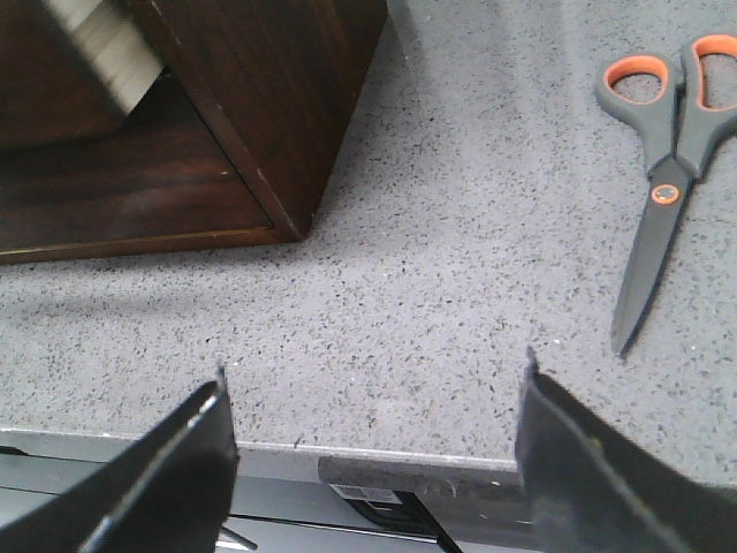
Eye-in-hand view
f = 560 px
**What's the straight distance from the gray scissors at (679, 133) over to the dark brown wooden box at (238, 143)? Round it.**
21 centimetres

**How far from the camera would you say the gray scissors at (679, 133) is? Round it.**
28 centimetres

